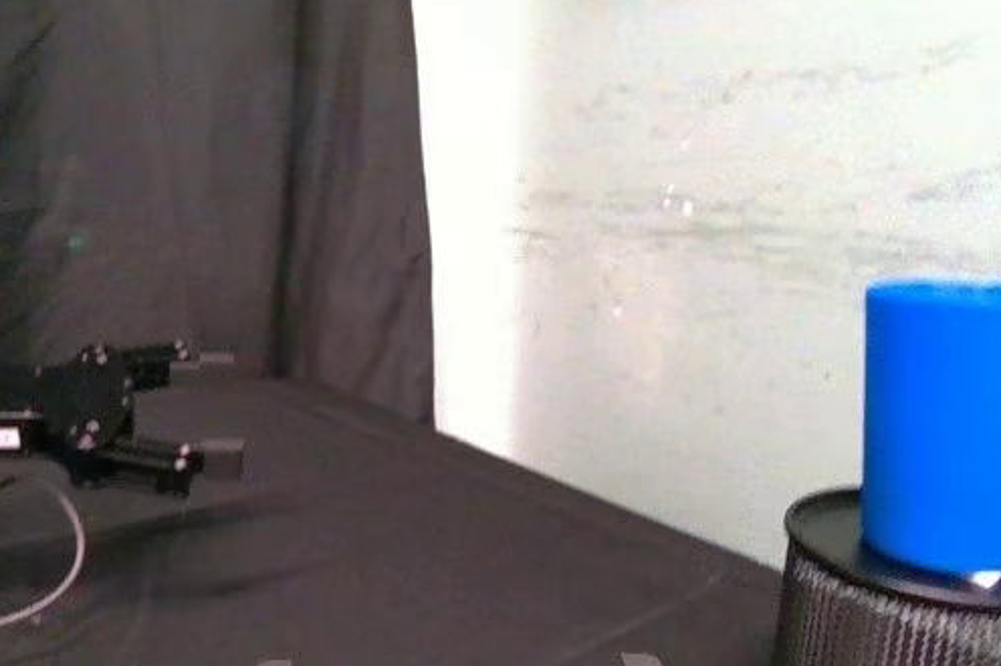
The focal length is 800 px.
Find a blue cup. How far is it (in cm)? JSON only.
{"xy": [953, 487], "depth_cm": 22.8}
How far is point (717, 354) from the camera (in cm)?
77.3
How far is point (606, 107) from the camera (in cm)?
83.6
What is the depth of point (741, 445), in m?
0.77
